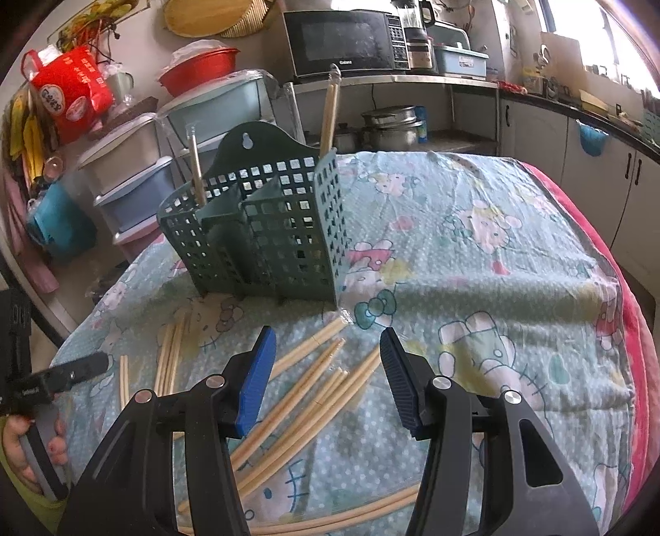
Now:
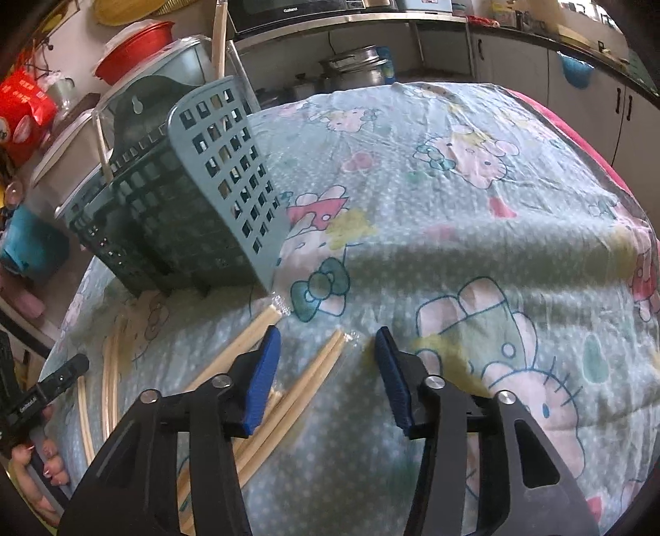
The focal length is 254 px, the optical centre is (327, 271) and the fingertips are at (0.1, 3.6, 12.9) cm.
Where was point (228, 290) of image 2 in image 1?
[302, 302]
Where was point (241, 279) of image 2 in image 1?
[318, 296]
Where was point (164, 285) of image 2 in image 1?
[241, 291]
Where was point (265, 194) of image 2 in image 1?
[343, 238]
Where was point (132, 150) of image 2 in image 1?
[231, 175]
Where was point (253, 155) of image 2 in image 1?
[341, 210]
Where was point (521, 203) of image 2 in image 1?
[515, 265]
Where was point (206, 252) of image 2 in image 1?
[298, 272]
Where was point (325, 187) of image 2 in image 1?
[376, 240]
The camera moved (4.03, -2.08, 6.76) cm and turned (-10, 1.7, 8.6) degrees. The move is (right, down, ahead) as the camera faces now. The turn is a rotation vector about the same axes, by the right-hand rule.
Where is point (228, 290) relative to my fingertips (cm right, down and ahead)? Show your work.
In image 1: (302, 302)
Lens distortion: too large to triangulate
Depth ≈ 16.7 cm
Right of the camera ≈ -6.9 cm
Down from the camera ≈ 1.3 cm
Offset = (right, down, depth) - fingertips = (-6.9, 1.3, 16.7) - (0.1, 3.6, 12.9) = (-7.0, -2.3, 3.8) cm
Between the fingers? no
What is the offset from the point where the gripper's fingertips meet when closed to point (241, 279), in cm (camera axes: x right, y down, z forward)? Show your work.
In image 1: (318, 296)
Lens distortion: small
With the camera's turn undone = (318, 296) rotated by (10, -1.7, -8.6) degrees = (311, 253)
Disparity in x = 311 - 241 = 70 px
Pixels from centre = 311 - 327 = -16 px
Depth = (focal length * move right - pixels from centre * move ahead) / disparity = (254 * 4.03 - (-16) * 6.76) / 70 = (1023.62 - (-108.16)) / 70 = 1131.78 / 70 = 16.2 cm
Right of the camera ≈ -5.7 cm
Down from the camera ≈ 0.5 cm
Offset = (right, down, depth) - fingertips = (-5.7, 0.5, 16.2) - (0.1, 3.6, 12.9) = (-5.8, -3.1, 3.3) cm
Between the fingers? no
